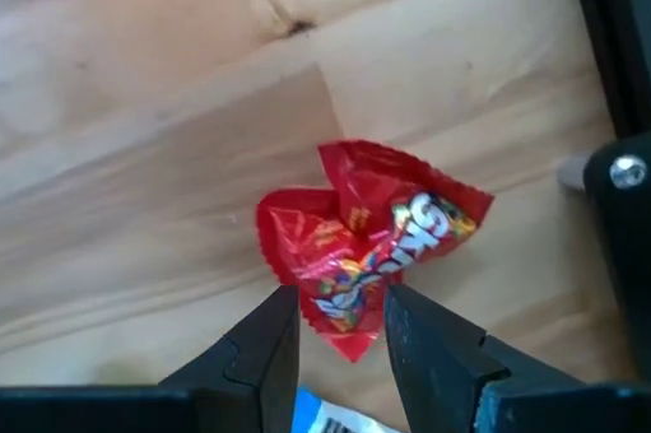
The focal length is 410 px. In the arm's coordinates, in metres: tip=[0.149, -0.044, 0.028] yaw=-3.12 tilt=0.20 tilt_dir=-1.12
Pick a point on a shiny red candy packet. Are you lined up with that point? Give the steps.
Shiny red candy packet: pixel (344, 234)
Going straight down, the gripper lands at: (348, 275)
Gap right in the picture: about -0.002 m
Gap up in the picture: about 0.012 m
Picture right, in the arm's axes = (cos(yaw), sin(yaw)) = (cos(-3.12), sin(-3.12)) = (-1.000, -0.022)
Picture up, in the arm's axes = (-sin(yaw), cos(yaw)) = (0.022, -1.000)
Move = gap right * picture right + gap up * picture up = -0.002 * (-1.000, -0.022) + 0.012 * (0.022, -1.000) = (0.002, -0.012) m
Target = tip + move = (0.149, -0.044) + (0.002, -0.012) = (0.151, -0.056) m
Length of the move = sqrt(0.002^2 + (-0.012)^2) = 0.012 m
Lined up (within 0.02 m)? 0.012 < 0.02, so yes
